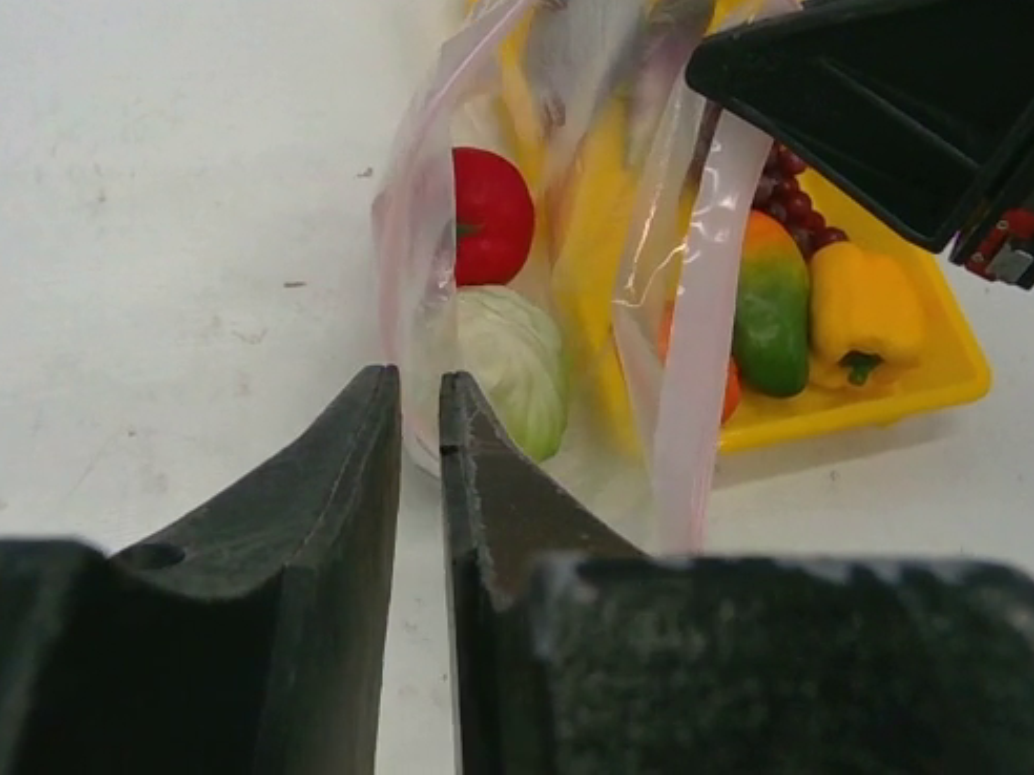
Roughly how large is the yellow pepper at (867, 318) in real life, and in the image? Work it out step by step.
Actual size ~ 7.8 cm
Edges: (864, 249), (870, 377)
Size in pixels = sqrt((870 - 864)**2 + (377 - 249)**2) = 128 px
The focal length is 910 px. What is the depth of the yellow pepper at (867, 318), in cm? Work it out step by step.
Distance = focal length * actual size / size in pixels = 910 * 7.8 / 128 = 55.5 cm
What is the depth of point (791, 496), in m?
0.54
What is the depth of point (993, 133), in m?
0.20
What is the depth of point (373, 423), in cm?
11.5
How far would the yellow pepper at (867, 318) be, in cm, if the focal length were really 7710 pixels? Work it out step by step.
Distance = focal length * actual size / size in pixels = 7710 * 7.8 / 128 = 469.8 cm
